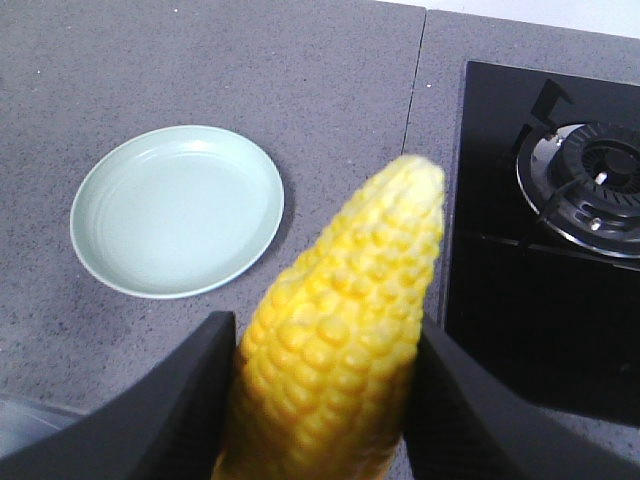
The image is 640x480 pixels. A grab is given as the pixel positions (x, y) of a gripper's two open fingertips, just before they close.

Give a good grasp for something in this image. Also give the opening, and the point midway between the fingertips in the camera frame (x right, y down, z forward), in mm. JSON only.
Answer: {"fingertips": [[519, 97], [582, 118]], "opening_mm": 68, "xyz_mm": [250, -127, 539]}

